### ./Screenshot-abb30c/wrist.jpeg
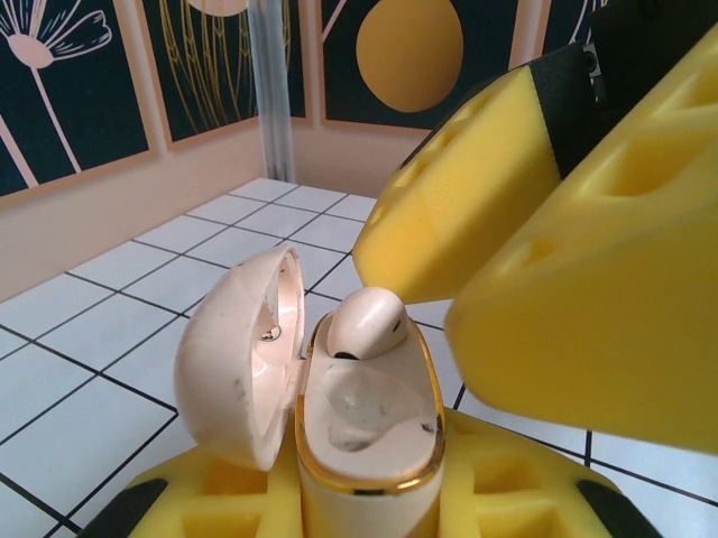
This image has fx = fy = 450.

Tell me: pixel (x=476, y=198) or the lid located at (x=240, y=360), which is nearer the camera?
lid located at (x=240, y=360)

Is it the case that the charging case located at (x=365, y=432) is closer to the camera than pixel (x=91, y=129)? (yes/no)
yes

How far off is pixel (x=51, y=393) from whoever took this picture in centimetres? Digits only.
37.8

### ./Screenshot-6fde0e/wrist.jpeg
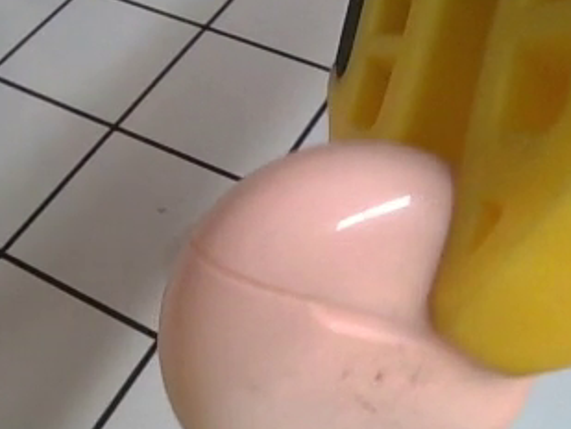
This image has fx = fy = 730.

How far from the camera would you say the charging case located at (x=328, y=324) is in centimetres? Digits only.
8.3

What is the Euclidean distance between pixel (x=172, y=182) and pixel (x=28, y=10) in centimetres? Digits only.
18.9

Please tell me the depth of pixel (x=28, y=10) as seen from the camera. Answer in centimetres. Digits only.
48.6

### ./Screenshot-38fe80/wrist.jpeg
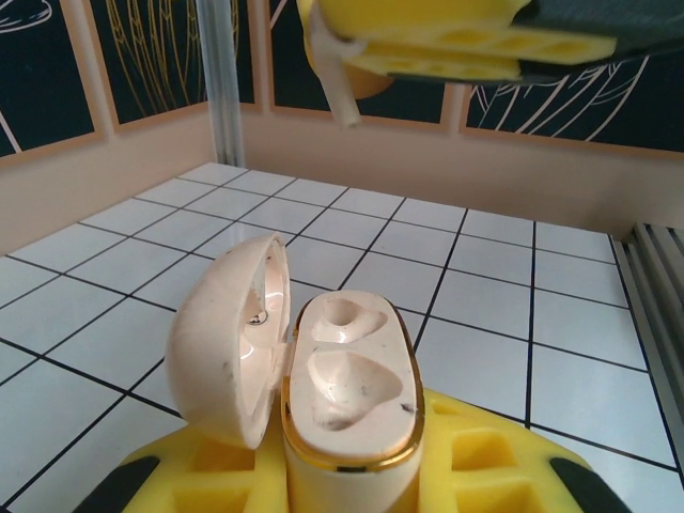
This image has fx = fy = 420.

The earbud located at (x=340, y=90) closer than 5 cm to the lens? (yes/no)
no

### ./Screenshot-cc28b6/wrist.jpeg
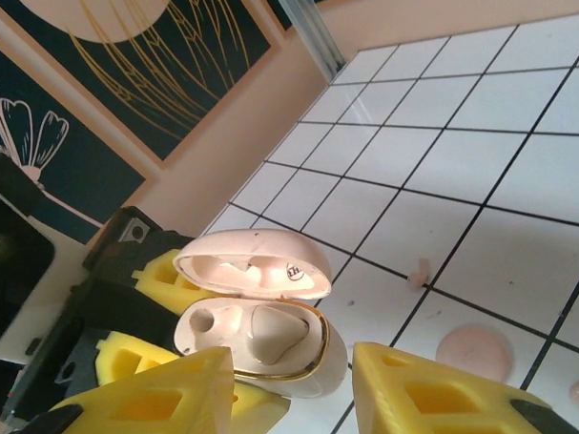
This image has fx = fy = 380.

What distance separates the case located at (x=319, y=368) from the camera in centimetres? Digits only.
9.7

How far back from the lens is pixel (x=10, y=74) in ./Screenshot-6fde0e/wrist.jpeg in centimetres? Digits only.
44.8

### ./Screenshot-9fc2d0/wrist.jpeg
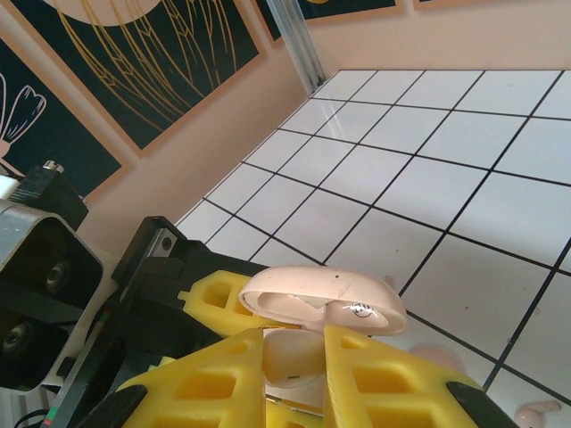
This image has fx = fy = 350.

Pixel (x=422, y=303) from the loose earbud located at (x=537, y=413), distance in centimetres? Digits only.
11.5

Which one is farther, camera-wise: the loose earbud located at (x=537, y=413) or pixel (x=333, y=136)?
pixel (x=333, y=136)

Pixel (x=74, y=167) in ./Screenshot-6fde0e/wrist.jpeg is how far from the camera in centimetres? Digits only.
40.2

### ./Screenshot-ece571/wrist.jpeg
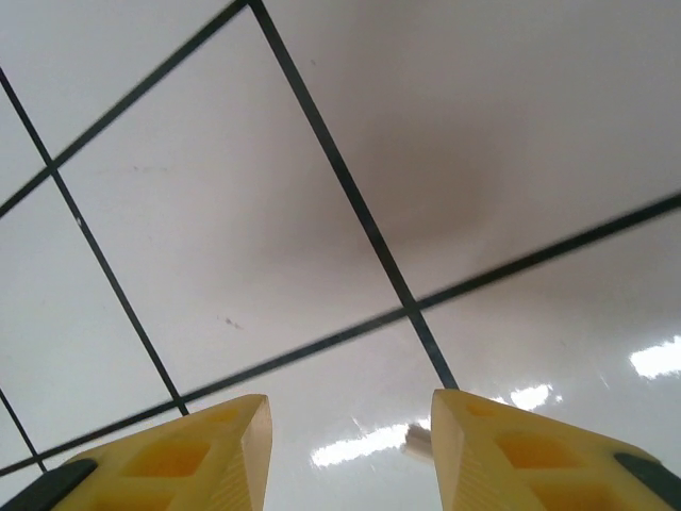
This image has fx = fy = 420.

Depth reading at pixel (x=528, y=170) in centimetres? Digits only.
10.4

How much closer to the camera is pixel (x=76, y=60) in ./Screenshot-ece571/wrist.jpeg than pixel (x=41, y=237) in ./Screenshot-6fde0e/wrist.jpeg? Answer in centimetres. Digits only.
23.2

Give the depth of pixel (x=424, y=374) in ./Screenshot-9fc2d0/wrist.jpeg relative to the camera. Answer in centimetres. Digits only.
6.5

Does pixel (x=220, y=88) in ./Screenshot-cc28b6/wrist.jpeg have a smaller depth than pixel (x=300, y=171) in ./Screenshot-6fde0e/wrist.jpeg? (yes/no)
no

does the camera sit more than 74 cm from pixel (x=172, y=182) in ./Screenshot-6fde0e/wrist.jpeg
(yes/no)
no

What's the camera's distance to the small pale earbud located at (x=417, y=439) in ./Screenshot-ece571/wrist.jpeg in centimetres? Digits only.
13.0

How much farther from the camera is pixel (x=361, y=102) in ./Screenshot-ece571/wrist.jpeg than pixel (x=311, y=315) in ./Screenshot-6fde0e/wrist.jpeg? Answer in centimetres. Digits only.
3.1

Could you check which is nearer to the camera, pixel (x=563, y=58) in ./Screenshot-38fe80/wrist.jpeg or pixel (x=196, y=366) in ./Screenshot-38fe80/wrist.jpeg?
pixel (x=196, y=366) in ./Screenshot-38fe80/wrist.jpeg

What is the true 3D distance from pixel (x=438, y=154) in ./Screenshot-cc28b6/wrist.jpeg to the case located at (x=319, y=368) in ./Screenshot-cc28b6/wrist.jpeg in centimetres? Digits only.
40.7

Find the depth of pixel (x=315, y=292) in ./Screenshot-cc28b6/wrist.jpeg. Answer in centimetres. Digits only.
10.8

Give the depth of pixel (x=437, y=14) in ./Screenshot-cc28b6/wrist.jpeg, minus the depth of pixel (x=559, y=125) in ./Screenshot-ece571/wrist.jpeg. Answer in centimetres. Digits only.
48.7

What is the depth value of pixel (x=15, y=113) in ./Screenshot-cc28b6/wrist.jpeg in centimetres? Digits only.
52.7

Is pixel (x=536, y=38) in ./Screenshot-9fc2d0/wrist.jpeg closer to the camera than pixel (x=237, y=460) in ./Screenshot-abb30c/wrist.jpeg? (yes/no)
no

